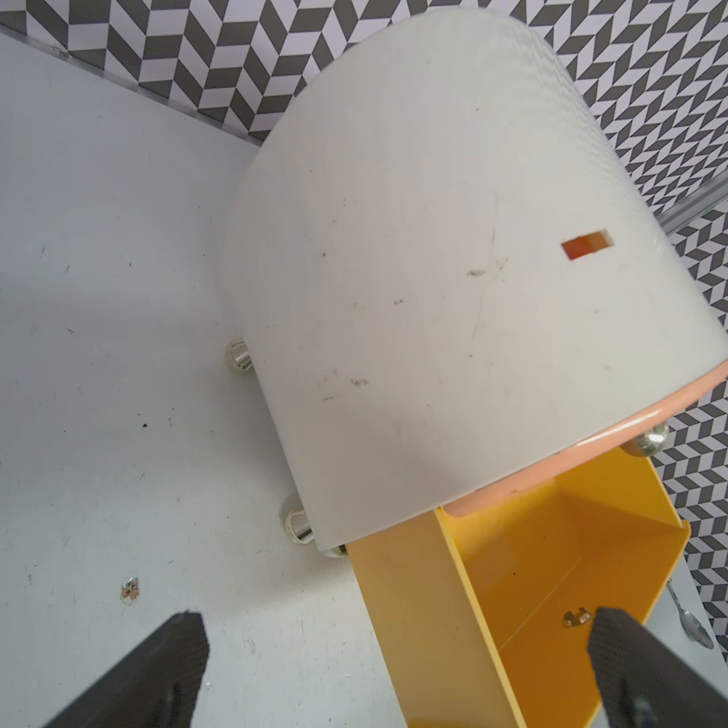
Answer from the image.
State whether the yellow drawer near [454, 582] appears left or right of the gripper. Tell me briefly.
Right, that's it.

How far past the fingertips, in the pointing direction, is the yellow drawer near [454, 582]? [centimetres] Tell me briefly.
About 4.3 cm along the axis.

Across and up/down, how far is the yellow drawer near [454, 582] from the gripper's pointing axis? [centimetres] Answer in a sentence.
It's 3.2 cm to the right and 4.5 cm down in the gripper's frame.

